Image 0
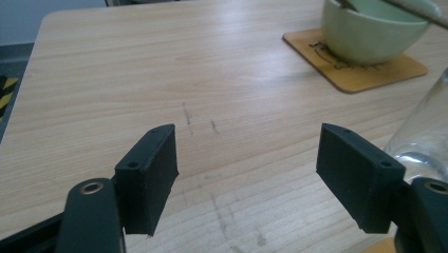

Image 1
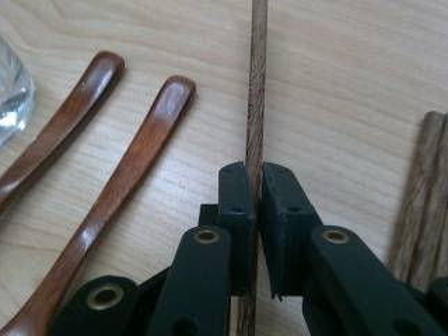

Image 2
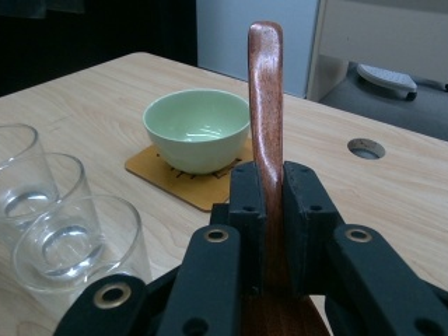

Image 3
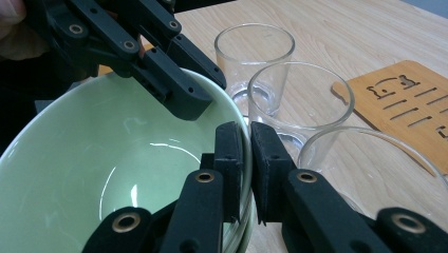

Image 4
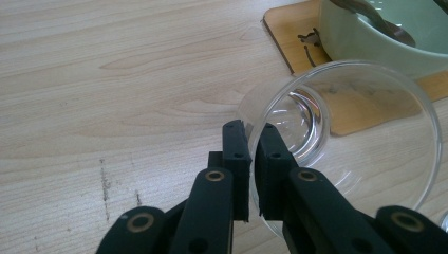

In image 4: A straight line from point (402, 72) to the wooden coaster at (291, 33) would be 10.1 centimetres long.
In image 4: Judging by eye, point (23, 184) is 15.4 centimetres from the camera.
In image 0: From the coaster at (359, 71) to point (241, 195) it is 22.0 centimetres.
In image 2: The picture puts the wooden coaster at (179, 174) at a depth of 35.9 centimetres.
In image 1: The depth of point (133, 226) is 12.2 centimetres.
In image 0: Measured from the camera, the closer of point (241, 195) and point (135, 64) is point (241, 195).
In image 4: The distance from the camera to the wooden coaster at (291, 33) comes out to 21.5 centimetres.
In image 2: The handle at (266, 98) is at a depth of 11.5 centimetres.
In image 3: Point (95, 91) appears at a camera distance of 14.9 centimetres.
